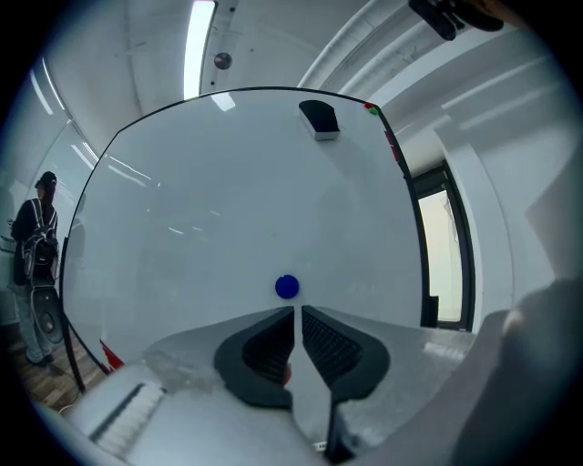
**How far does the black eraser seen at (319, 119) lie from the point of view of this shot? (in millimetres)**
Its depth is about 223 mm.

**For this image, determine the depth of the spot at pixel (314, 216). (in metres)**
Its depth is about 0.199 m.

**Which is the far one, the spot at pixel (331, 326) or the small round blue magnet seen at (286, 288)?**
It would be the small round blue magnet seen at (286, 288).

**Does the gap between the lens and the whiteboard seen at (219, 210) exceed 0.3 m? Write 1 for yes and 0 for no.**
0

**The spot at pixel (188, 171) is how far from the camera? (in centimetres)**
Depth: 21.0 cm.

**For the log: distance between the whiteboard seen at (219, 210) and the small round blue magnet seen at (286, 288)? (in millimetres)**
~150 mm

